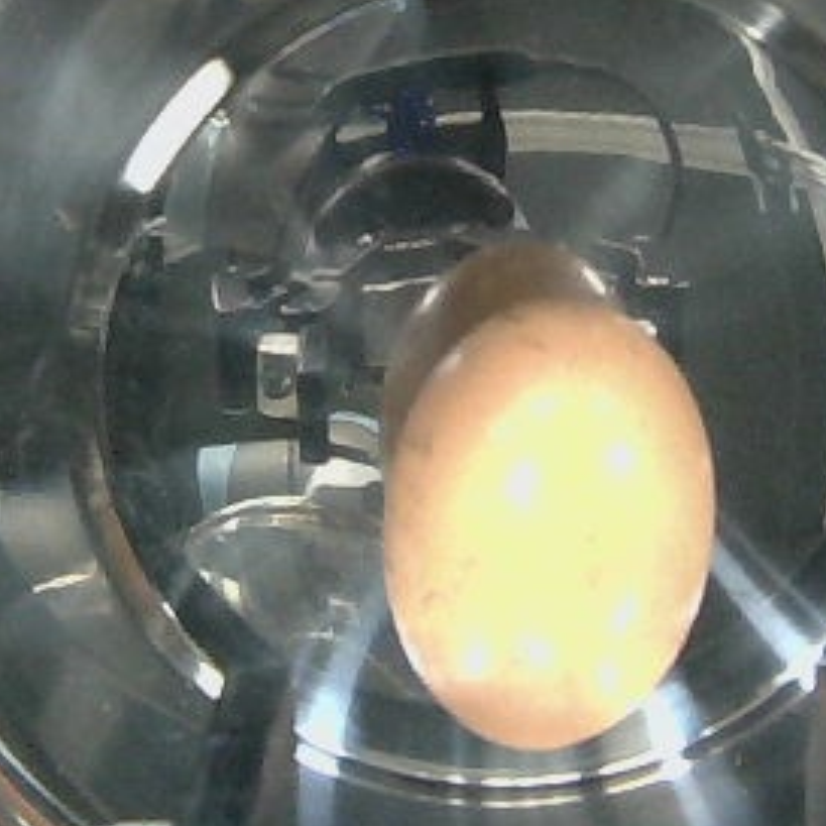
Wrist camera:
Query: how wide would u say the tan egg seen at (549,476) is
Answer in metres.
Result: I'd put it at 0.037 metres.
